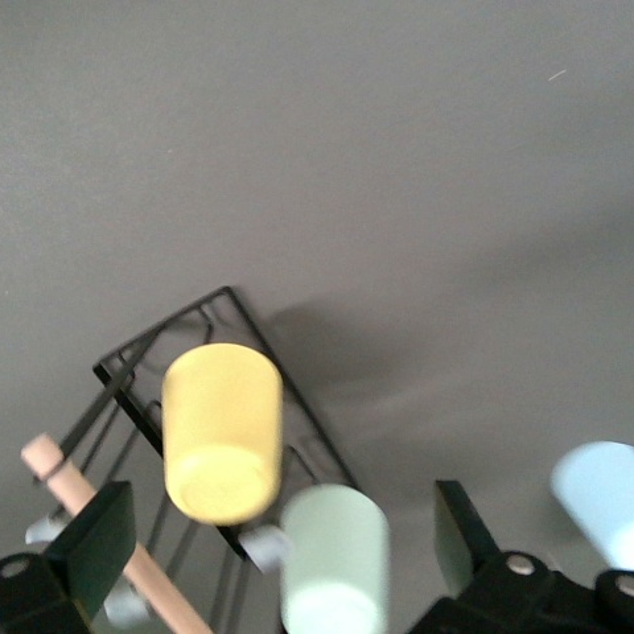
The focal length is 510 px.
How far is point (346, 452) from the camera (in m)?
0.440
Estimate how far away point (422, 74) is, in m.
0.332
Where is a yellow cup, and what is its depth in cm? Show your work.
Position in the image: (222, 388)
Edge pixels: (221, 344), (221, 525)
Span in pixels = 525 - 344 = 181 px
Real span ~ 11.5 cm
Distance from the camera = focal length * real span / span in pixels = 510 * 11.5 / 181 = 32.4 cm
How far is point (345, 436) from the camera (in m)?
0.434
